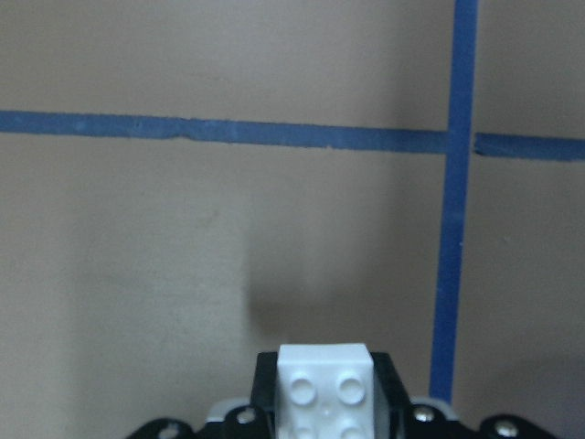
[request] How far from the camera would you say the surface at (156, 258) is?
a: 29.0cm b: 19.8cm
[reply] b
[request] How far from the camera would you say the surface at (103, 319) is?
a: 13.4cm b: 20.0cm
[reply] b
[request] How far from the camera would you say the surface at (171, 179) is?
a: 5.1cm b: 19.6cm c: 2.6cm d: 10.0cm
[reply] b
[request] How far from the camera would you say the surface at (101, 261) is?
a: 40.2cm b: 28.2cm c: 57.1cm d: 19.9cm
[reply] d
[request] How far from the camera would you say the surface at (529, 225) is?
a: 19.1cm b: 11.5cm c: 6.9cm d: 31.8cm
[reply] a
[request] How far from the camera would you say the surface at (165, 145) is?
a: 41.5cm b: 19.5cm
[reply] b
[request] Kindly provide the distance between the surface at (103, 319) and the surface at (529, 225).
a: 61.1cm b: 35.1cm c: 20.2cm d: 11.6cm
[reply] c
